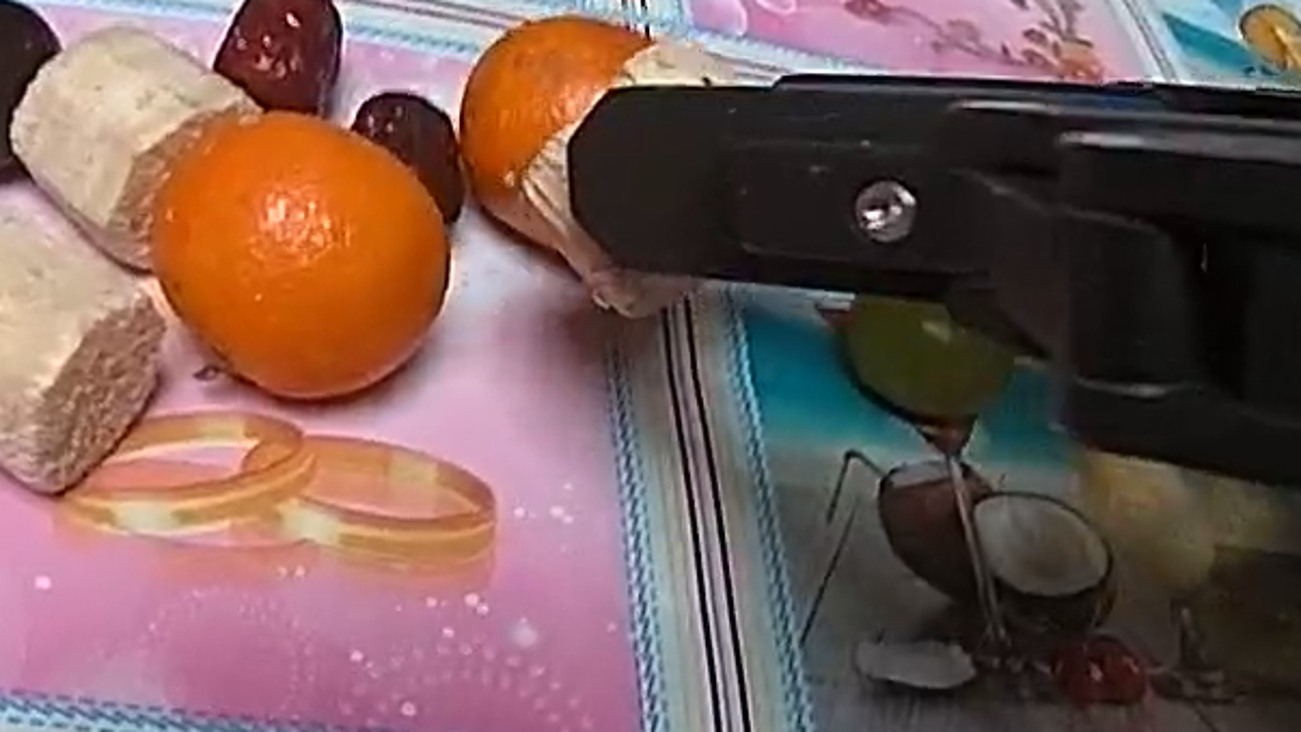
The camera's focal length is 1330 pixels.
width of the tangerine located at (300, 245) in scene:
3.7 cm.
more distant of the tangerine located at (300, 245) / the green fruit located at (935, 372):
The green fruit.
